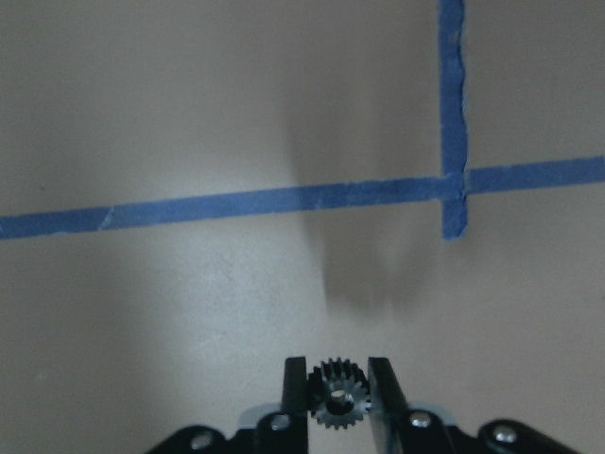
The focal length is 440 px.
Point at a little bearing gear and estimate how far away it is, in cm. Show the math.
Location: (338, 388)
Endpoints: (336, 361), (342, 427)
Apparent span = sqrt((342 - 336)^2 + (427 - 361)^2) = 66 px
Physical span ≈ 2.1 cm
Depth = focal length * physical span / apparent span = 440 * 2.1 / 66 = 14.0 cm
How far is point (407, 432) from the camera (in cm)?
10.7
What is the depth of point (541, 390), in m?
0.193
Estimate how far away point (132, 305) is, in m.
0.192
